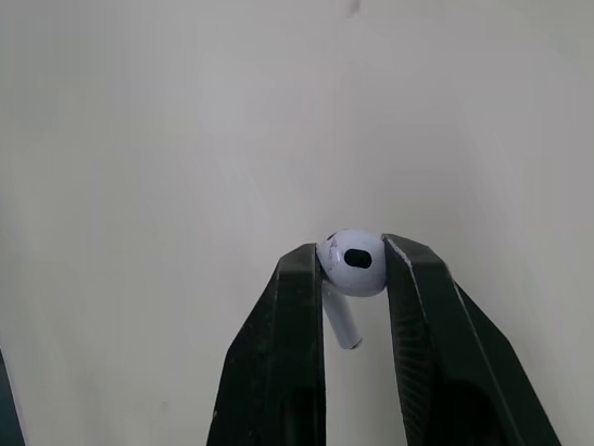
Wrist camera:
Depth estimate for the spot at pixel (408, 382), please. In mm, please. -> 74 millimeters
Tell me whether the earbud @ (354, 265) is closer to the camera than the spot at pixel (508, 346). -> no
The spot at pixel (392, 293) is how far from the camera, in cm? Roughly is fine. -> 9 centimeters
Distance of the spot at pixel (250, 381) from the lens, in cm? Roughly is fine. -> 6 centimeters
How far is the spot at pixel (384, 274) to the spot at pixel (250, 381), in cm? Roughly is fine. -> 4 centimeters
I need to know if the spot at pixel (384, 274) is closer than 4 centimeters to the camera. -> no
